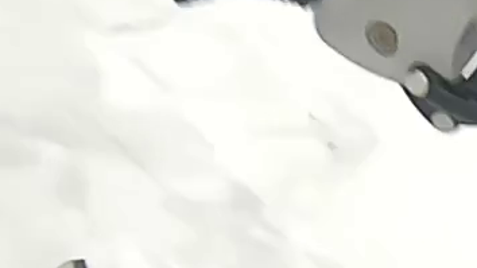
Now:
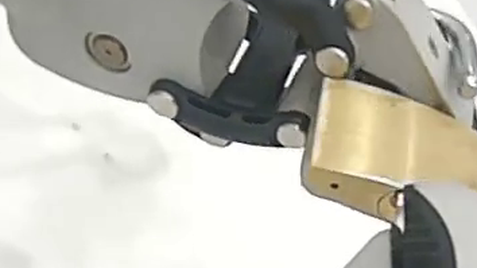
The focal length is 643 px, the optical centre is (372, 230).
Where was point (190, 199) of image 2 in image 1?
[392, 182]
